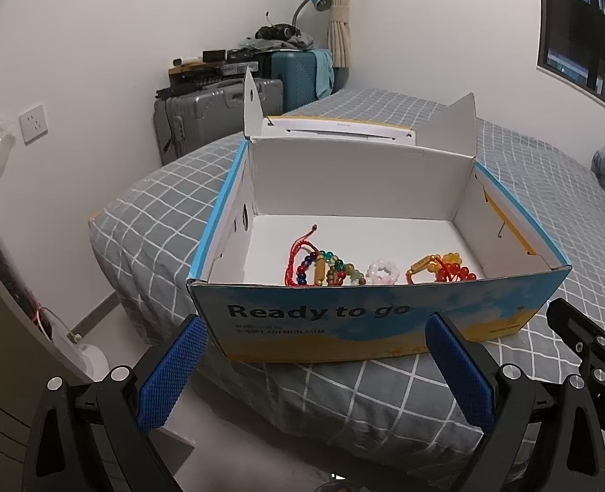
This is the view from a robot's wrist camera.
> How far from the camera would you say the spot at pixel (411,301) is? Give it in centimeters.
Depth: 17.1 cm.
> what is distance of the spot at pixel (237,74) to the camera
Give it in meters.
Close to 0.834 m.
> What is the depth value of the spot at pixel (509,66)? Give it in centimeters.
77.2 cm, roughly.
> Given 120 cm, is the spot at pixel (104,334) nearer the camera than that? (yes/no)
yes
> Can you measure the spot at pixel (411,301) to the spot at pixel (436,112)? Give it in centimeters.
Roughly 115.8 cm.
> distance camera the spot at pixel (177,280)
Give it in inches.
Roughly 12.4 in.
